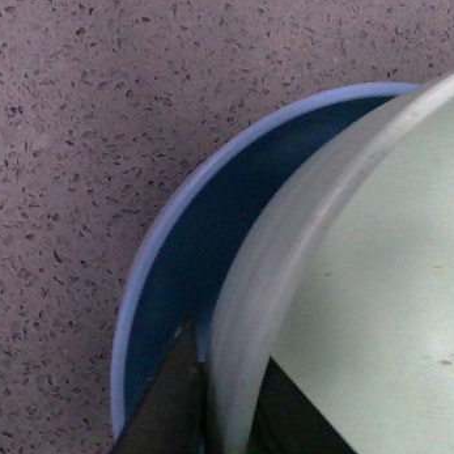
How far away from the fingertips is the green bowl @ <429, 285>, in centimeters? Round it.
7 cm
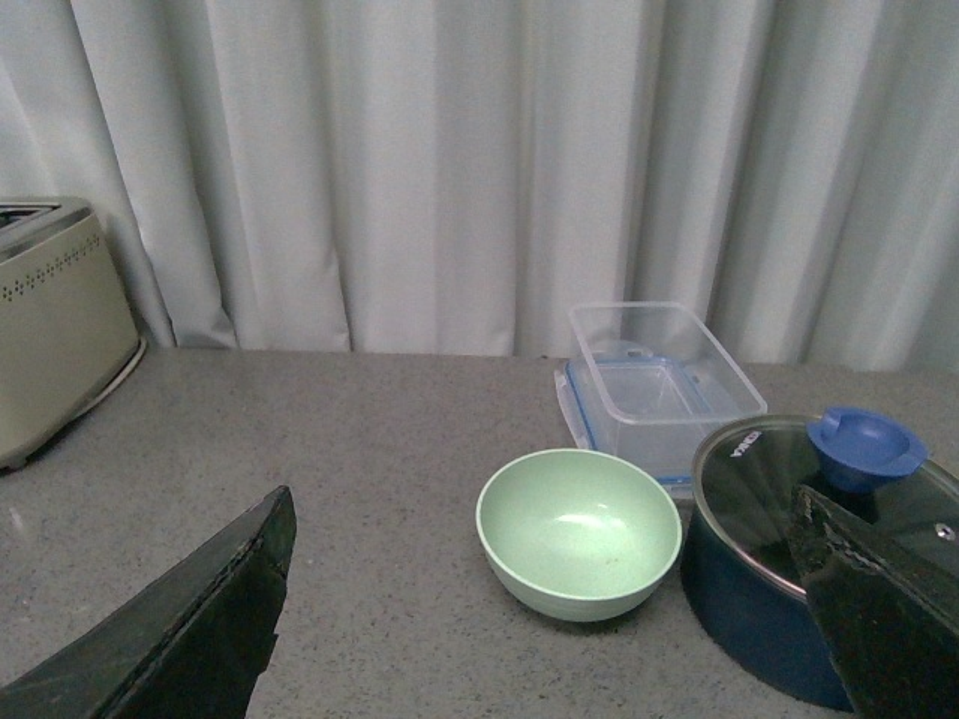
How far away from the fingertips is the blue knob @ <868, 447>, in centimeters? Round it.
31 cm
